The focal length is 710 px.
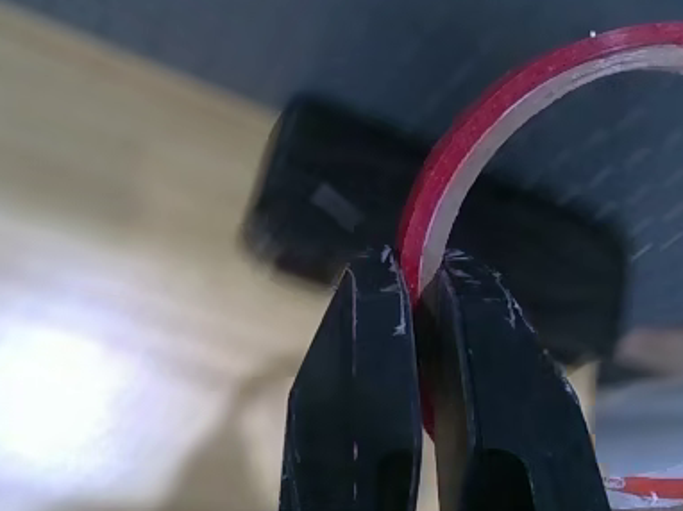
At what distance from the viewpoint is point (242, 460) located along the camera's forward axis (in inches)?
12.40

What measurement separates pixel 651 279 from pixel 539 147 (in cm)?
14.7

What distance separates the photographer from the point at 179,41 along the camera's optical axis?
30.7 cm

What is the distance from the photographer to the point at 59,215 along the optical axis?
1.038 feet

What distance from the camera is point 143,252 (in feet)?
1.064

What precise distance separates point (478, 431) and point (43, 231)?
0.896 feet

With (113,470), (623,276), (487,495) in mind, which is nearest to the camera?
(487,495)

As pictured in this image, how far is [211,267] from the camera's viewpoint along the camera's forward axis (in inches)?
13.16

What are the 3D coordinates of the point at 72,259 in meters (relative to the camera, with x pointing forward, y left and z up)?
(0.312, 0.117, -0.002)

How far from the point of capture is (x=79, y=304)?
0.308m

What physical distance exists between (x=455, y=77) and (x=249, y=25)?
0.285ft

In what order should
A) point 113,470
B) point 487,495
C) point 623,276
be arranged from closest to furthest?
1. point 487,495
2. point 113,470
3. point 623,276

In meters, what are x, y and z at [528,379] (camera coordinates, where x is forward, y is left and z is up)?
(0.091, -0.024, -0.016)

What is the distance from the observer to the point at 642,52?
0.116 metres

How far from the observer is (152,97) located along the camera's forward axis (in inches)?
13.52

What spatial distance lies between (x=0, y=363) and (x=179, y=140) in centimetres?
12.7

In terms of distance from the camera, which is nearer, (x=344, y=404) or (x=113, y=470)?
(x=344, y=404)

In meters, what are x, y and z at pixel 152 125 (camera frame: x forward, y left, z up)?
(0.341, 0.091, 0.062)

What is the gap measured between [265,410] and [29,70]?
191 millimetres

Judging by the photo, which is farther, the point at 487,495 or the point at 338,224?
the point at 338,224

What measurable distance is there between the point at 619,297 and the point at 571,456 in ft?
1.042

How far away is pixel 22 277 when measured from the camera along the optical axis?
30.3 centimetres

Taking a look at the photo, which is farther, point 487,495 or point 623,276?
point 623,276
